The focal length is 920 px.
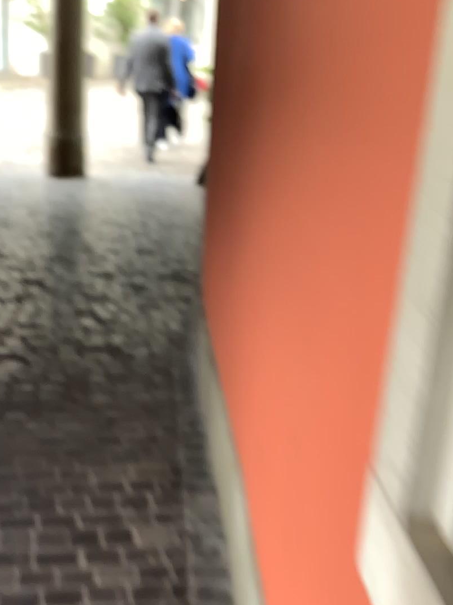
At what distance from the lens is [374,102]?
117cm

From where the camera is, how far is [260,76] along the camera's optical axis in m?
2.58

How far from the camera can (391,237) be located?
988 millimetres

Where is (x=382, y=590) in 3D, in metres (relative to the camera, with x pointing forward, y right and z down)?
(0.93, 0.16, 0.29)

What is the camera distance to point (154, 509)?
269 cm

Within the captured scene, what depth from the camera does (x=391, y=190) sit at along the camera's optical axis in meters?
1.04

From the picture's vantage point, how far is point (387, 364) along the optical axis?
1.00 metres

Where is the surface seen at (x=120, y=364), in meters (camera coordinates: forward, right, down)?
(3.84, -0.45, 0.26)

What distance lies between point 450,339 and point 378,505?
211 millimetres

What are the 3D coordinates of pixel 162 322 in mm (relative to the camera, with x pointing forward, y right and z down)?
(4498, -314, 99)

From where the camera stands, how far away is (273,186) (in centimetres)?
235

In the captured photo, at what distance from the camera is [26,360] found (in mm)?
3787

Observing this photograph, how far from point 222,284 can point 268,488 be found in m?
1.06

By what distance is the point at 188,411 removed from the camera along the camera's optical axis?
343 cm
